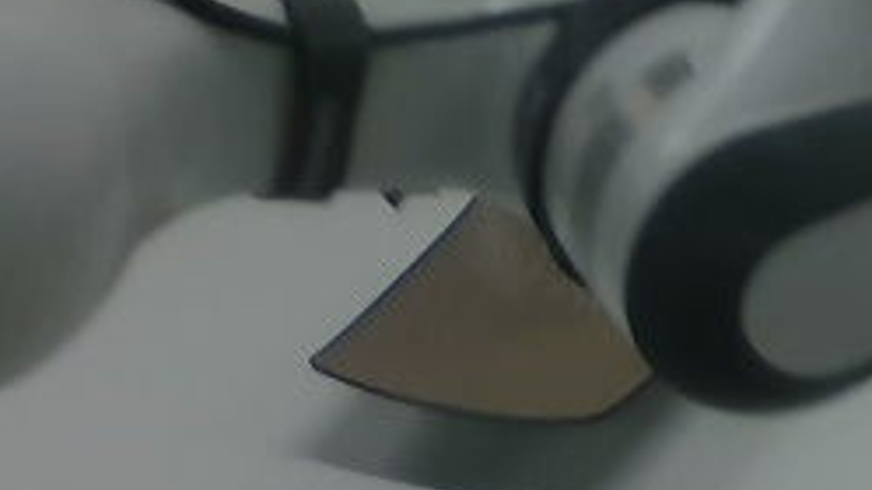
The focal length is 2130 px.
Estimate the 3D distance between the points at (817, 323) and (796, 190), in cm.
3.7
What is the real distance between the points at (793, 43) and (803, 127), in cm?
2.3
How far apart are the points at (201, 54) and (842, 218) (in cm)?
17.9
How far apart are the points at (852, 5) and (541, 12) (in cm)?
11.8
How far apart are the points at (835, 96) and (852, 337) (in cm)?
6.3
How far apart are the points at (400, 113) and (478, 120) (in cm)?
2.5
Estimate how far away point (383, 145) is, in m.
0.624
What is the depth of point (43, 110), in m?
0.484
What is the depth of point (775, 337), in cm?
54.7
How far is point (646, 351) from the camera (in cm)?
56.3
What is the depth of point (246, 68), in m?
0.592
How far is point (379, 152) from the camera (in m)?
0.625
